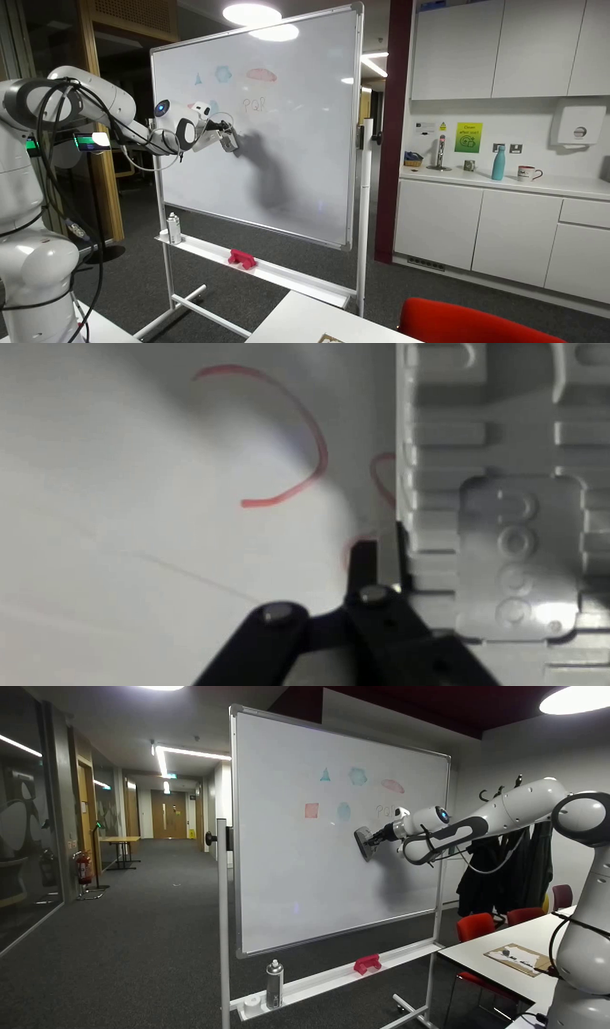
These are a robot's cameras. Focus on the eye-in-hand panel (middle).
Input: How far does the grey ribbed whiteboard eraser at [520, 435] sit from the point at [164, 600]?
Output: 10.9 centimetres
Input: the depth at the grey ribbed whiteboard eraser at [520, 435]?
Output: 13.4 centimetres
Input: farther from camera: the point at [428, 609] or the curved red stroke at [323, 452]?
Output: The curved red stroke at [323, 452]
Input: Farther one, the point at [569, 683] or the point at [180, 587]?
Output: The point at [180, 587]
